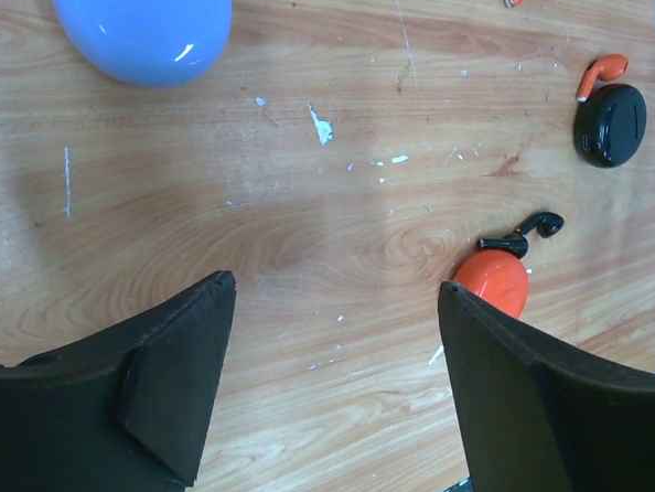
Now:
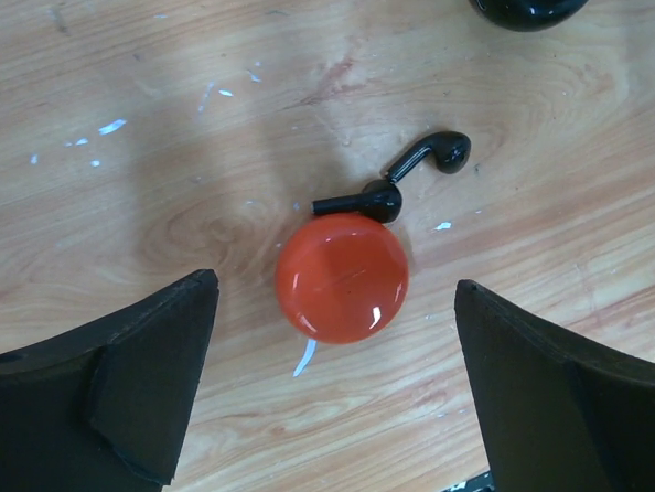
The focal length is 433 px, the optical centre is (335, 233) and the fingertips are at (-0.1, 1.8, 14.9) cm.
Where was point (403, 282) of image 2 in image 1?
[525, 301]
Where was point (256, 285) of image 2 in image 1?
[433, 289]
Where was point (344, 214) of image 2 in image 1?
[498, 250]
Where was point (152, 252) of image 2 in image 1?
[388, 252]
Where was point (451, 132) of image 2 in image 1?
[552, 213]
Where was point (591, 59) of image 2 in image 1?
[608, 189]
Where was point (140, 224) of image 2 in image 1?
[389, 230]
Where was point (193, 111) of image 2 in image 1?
[441, 163]
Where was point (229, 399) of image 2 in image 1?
[387, 378]
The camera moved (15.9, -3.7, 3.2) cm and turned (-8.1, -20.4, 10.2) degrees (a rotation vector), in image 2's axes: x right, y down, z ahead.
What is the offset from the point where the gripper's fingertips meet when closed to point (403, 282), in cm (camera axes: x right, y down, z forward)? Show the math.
Match in image 1: (525, 301)
Lens distortion: small
Corrected for the turn = (525, 301) rotated by (8.1, 20.4, -10.2) degrees = (758, 189)
Disparity in x = 758 − 403 = 355 px
Pixels from centre = 758 − 335 = 423 px
Depth = (focal length × move right − pixels from centre × move ahead) / disparity = (433 × 15.9 − 423 × 3.2) / 355 = (6884.7 − 1353.6) / 355 = 5531.1 / 355 = 15.6 cm
Right of the camera = (x − centre x) × depth / focal length = (403 − 335) × 15.6 / 433 = 2.4 cm
Down from the camera = (y − centre y) × depth / focal length = (282 − 233) × 15.6 / 433 = 1.8 cm
Offset = (right, down, depth) − fingertips = (2.4, 1.8, 15.6) − (-0.1, 1.8, 14.9) = (2.5, 0.0, 0.7) cm
Between the fingers? maybe
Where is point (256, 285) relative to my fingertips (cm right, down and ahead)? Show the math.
Match in image 1: (433, 289)
Lens distortion: small
Corrected for the turn = (433, 289) rotated by (8.1, 20.4, -10.2) degrees = (621, 195)
Disparity in x = 621 − 256 = 365 px
Pixels from centre = 621 − 335 = 286 px
Depth = (focal length × move right − pixels from centre × move ahead) / disparity = (433 × 15.9 − 286 × 3.2) / 365 = (6884.7 − 915.2) / 365 = 5969.5 / 365 = 16.4 cm
Right of the camera = (x − centre x) × depth / focal length = (256 − 335) × 16.4 / 433 = -3.0 cm
Down from the camera = (y − centre y) × depth / focal length = (285 − 233) × 16.4 / 433 = 2.0 cm
Offset = (right, down, depth) − fingertips = (-3.0, 2.0, 16.4) − (-0.1, 1.8, 14.9) = (-2.9, 0.2, 1.5) cm
Between the fingers? maybe
